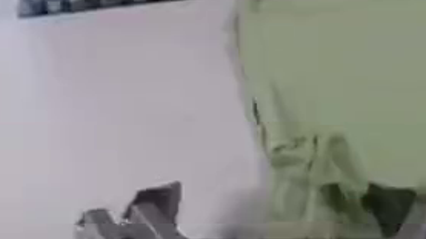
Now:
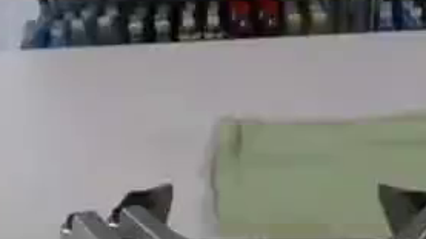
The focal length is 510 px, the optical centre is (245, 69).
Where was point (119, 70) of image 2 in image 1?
[115, 37]
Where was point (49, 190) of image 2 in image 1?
[16, 214]
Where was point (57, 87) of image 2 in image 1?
[36, 64]
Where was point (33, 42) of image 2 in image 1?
[29, 18]
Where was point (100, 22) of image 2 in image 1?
out of view
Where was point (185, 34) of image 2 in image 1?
out of view
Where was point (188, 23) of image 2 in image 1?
out of view
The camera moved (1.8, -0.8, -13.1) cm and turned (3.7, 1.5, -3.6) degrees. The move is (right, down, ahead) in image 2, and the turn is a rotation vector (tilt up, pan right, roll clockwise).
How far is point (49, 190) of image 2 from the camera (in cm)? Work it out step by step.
Match in image 1: (16, 214)
Lens distortion: small
With the camera's turn undone = (16, 214) rotated by (-3.7, -1.5, 3.6) degrees = (-15, 237)
Parallax in x = -15 - 49 = -64 px
Pixels from centre = -15 - 245 = -260 px
Depth = (focal length × move right - pixels from centre × move ahead) / parallax = (510 × 1.8 - (-260) × (-13.1)) / (-64) = (918 - 3406) / (-64) = -2488 / (-64) = 38.9 cm
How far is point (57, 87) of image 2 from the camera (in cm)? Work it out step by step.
Match in image 1: (36, 64)
Lens distortion: small
With the camera's turn undone = (36, 64) rotated by (-3.7, -1.5, 3.6) degrees = (20, 83)
Parallax in x = 20 - 57 = -37 px
Pixels from centre = 20 - 245 = -225 px
Depth = (focal length × move right - pixels from centre × move ahead) / parallax = (510 × 1.8 - (-225) × (-13.1)) / (-37) = (918 - 2947.5) / (-37) = -2029.5 / (-37) = 54.9 cm
